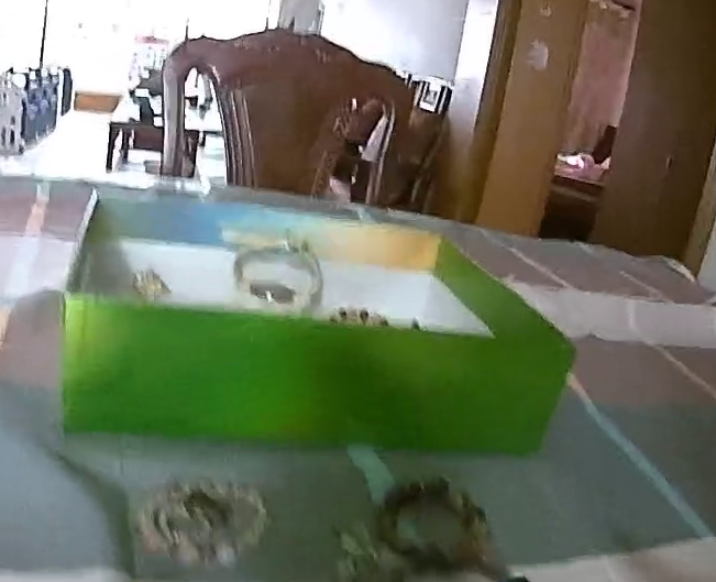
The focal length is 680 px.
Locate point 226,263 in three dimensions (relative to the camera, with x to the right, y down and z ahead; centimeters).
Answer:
(-9.7, -2.1, 49.4)

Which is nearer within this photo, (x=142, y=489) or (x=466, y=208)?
(x=142, y=489)

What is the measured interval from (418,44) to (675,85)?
1371mm

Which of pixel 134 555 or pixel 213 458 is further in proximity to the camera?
pixel 213 458

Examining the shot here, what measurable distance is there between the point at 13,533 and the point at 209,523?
0.274ft

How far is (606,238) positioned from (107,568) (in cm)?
363.7

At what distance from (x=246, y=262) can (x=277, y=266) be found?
0.023 m

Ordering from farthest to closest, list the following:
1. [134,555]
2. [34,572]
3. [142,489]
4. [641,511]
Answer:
1. [641,511]
2. [142,489]
3. [134,555]
4. [34,572]

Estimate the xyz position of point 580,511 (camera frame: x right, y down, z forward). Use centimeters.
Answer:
(13.0, 11.7, 35.4)

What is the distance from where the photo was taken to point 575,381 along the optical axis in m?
0.526

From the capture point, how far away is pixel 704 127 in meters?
2.993

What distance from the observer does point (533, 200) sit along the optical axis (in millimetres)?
2545

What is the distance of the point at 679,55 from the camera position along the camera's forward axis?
10.177ft

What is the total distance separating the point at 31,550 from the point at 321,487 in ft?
0.463

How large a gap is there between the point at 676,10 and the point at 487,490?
11.764 ft

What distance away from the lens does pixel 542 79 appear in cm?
239.8

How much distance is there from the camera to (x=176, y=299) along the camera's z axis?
1.580 ft

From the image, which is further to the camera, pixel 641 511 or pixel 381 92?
pixel 381 92

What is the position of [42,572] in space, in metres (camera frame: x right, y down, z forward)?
(-0.116, 0.104, 0.216)

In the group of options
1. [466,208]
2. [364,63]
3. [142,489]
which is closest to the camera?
[142,489]

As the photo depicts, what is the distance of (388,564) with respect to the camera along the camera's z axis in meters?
0.276

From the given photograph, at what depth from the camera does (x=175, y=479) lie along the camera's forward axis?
0.955 feet

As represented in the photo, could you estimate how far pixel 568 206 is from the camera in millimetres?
3972
